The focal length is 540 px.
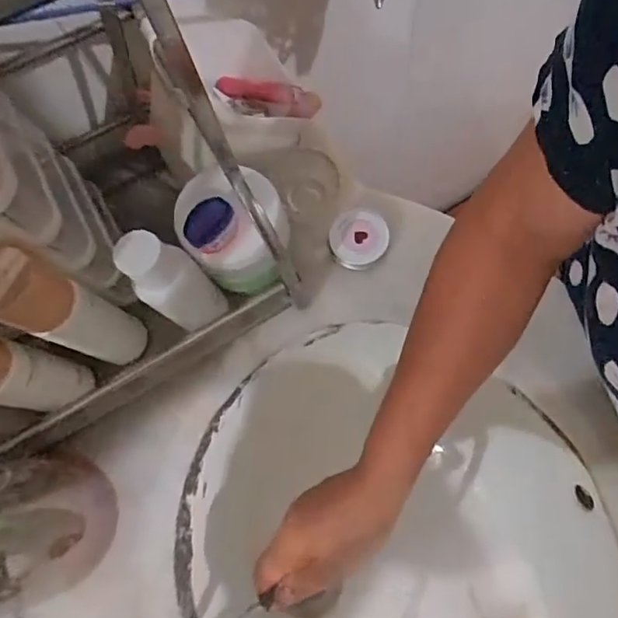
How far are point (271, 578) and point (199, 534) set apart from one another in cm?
10.5

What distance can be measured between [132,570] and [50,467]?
125 mm

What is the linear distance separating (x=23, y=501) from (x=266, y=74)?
14.99 inches

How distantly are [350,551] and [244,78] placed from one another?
15.26 inches

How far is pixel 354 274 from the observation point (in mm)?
510

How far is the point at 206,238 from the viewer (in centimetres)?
36.5

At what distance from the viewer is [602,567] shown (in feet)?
1.589

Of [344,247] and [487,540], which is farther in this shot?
[487,540]

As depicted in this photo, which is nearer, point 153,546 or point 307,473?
point 153,546

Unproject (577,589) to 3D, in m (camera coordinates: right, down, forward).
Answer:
(0.241, 0.247, 0.498)

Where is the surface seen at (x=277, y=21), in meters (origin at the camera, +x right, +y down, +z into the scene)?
(-0.030, -0.280, 0.499)

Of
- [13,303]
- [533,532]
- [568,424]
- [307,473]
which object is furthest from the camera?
[307,473]

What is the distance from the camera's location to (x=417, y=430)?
39.2 cm

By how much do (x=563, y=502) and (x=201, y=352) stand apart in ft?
1.186

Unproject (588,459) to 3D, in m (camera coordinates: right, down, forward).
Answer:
(0.245, 0.129, 0.473)

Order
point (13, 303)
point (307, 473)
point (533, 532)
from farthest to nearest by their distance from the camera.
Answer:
1. point (307, 473)
2. point (533, 532)
3. point (13, 303)

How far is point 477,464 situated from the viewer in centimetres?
57.3

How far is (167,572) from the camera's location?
501 millimetres

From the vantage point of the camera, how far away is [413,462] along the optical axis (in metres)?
0.387

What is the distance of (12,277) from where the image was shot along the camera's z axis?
0.316 metres

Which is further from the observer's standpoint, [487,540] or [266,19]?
[487,540]

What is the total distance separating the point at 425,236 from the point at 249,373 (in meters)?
0.208

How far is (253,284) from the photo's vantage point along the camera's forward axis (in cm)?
44.5
